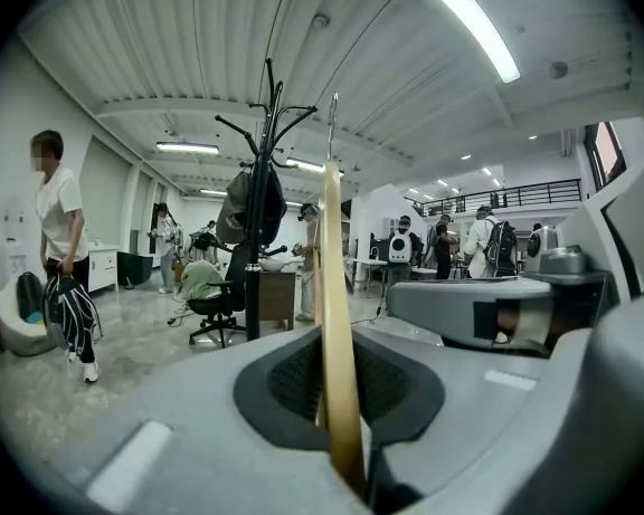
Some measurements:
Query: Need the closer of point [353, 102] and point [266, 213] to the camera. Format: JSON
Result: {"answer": "point [266, 213]"}
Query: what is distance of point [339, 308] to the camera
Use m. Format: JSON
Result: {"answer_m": 0.10}
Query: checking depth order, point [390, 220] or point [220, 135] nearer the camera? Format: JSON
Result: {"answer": "point [220, 135]"}
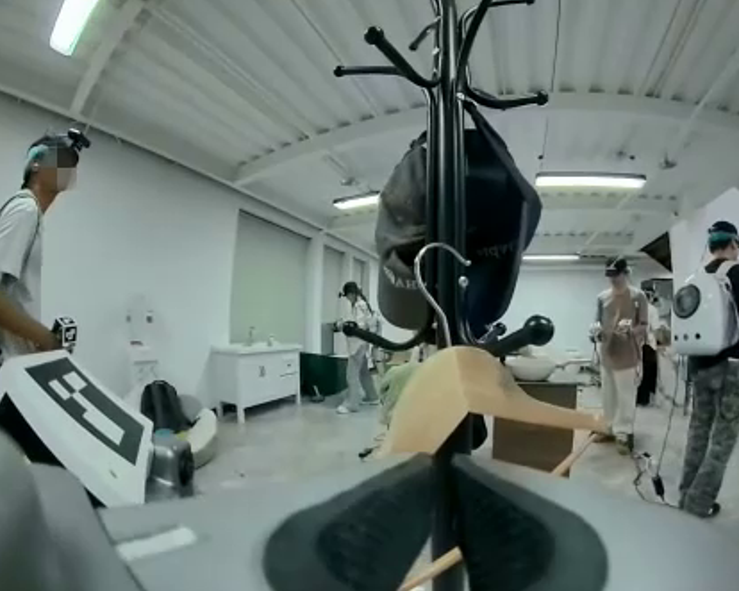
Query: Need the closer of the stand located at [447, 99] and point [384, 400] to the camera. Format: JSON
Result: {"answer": "stand located at [447, 99]"}
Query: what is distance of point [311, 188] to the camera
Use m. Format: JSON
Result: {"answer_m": 3.63}
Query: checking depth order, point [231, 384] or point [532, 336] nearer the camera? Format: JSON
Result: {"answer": "point [532, 336]"}
